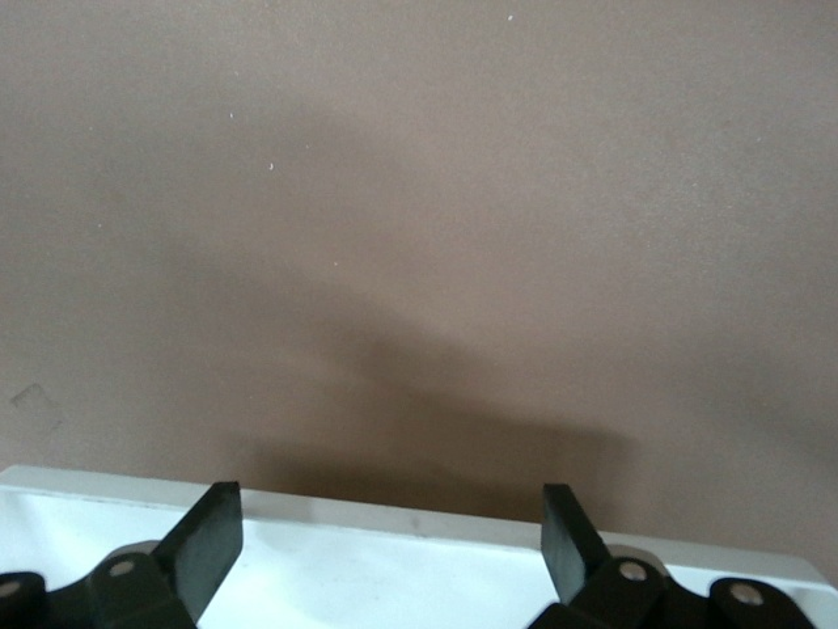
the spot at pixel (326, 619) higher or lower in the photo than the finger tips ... lower
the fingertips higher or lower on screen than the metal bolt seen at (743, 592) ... higher
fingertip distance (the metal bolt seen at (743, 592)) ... 100 mm
